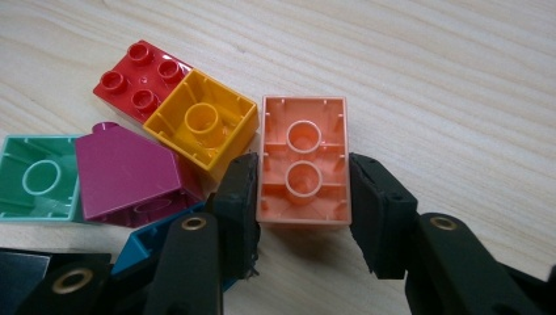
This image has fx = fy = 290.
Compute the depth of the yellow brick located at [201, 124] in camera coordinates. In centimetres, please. Somewhere near 11.5 cm.
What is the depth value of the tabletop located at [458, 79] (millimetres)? It's about 141 mm away.
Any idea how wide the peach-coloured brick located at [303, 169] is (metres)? Something like 0.028 m.
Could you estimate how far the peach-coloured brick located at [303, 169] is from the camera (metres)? Roughly 0.089 m from the viewpoint.
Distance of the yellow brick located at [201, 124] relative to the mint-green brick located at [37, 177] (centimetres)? approx 6.3 cm
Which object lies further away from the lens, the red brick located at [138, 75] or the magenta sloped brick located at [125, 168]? The red brick is farther.
